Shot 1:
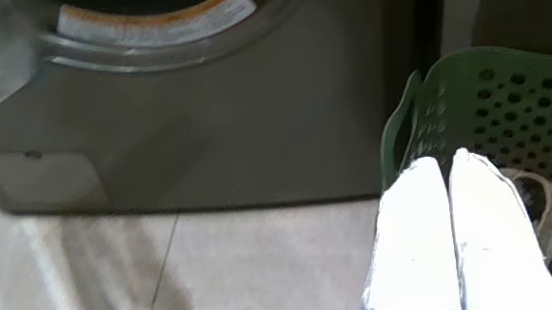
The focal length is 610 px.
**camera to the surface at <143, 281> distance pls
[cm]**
About 94.7cm.

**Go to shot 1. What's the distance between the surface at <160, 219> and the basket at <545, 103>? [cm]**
About 61.3cm.

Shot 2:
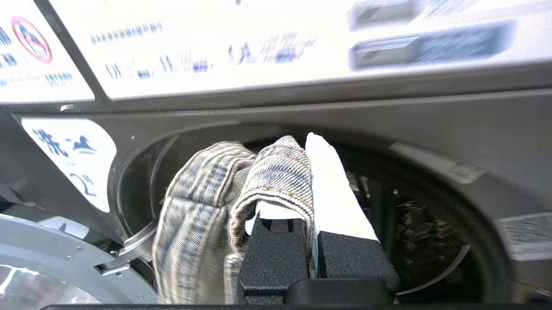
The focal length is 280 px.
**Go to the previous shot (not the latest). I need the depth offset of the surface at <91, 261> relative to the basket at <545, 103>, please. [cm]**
About 21.9cm.

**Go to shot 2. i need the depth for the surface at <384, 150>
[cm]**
About 20.9cm.

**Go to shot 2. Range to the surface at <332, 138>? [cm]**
About 21.1cm.

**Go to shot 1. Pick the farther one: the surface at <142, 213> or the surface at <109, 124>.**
The surface at <142, 213>.

